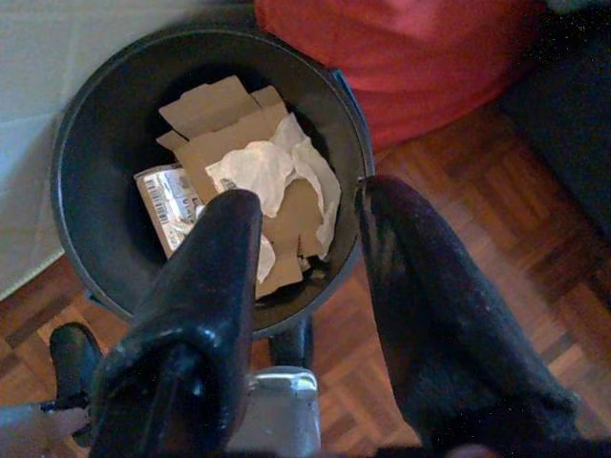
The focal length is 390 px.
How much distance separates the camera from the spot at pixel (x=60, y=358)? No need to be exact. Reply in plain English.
Measured from the camera, the spot at pixel (x=60, y=358) is 62cm away.
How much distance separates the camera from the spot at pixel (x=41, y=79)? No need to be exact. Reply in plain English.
Measured from the camera, the spot at pixel (x=41, y=79) is 32cm away.
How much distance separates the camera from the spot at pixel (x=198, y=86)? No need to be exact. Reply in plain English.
Measured from the camera, the spot at pixel (x=198, y=86) is 44cm away.
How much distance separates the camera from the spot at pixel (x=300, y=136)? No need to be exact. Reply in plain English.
Measured from the camera, the spot at pixel (x=300, y=136) is 48cm away.
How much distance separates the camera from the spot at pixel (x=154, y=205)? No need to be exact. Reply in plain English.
Measured from the camera, the spot at pixel (x=154, y=205) is 48cm away.
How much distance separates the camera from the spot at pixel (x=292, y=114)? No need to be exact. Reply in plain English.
Measured from the camera, the spot at pixel (x=292, y=114) is 46cm away.
